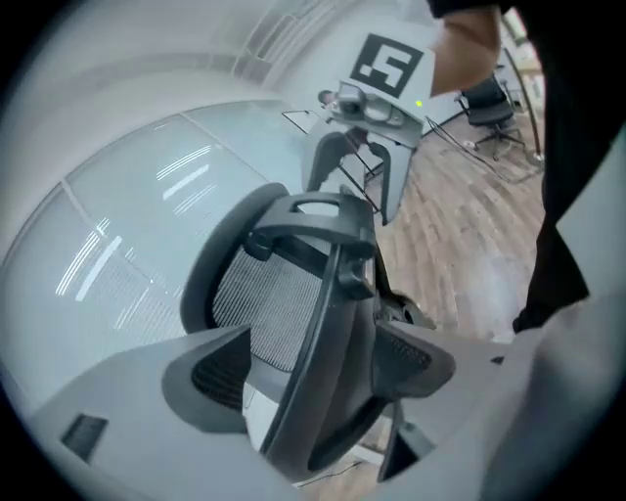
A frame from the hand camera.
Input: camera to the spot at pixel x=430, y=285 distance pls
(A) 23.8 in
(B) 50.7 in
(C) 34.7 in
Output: (C)
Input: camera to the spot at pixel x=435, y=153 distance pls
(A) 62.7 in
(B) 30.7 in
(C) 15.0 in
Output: (A)
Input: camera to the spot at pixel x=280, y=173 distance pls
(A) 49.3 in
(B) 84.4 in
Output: (A)
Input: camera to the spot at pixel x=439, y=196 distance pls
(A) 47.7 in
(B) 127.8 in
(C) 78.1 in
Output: (A)
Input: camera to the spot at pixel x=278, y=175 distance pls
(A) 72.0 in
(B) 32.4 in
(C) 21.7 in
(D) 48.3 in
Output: (D)
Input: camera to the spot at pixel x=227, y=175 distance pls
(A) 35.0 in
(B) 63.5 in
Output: (A)
